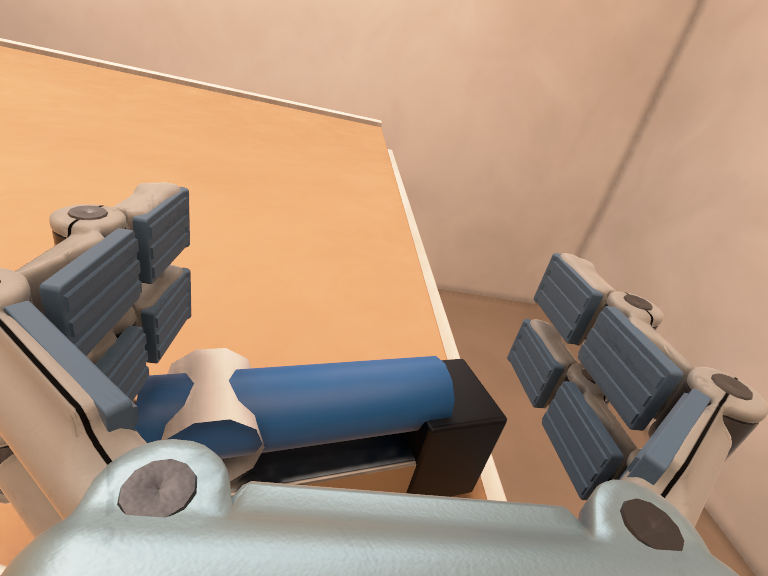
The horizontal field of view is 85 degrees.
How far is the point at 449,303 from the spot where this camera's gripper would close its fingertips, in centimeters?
201.5

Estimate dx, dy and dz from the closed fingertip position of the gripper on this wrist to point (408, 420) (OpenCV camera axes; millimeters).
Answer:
(14, 52, 12)

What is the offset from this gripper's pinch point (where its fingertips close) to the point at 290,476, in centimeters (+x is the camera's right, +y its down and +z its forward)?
(-2.9, 7.0, 0.5)

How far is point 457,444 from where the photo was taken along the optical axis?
17.2 cm

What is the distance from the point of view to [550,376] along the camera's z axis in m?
0.138

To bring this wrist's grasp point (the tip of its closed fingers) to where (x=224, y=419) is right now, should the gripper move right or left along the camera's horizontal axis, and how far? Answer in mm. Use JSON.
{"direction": "left", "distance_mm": 43}

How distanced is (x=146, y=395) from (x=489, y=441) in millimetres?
132

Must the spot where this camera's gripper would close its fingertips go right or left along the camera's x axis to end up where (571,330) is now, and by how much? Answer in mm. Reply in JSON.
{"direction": "right", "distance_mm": 63}

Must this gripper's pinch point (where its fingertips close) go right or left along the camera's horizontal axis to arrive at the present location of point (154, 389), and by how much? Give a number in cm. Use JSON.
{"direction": "left", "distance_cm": 6.7}

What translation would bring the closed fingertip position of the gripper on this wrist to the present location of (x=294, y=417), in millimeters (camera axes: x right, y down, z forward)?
(-25, 45, -6)

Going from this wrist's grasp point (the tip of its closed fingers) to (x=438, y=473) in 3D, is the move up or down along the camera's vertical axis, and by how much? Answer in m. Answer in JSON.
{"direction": "down", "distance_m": 0.080}

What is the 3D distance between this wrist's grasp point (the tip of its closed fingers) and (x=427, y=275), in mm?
364

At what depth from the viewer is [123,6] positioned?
1.566 metres

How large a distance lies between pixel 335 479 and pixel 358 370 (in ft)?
0.137

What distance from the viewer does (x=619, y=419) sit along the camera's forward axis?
161.9cm

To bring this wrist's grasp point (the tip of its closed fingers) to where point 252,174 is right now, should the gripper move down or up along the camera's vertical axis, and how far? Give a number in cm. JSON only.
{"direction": "up", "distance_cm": 14.4}

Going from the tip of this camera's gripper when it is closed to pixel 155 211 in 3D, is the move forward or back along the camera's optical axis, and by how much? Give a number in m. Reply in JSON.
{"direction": "back", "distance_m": 0.039}

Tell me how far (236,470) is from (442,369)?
84mm

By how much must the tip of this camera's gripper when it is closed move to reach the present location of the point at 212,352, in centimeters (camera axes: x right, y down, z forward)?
(-5.6, 2.5, 0.2)

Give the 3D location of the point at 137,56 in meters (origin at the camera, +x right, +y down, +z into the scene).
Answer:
(-0.963, -0.904, 1.647)
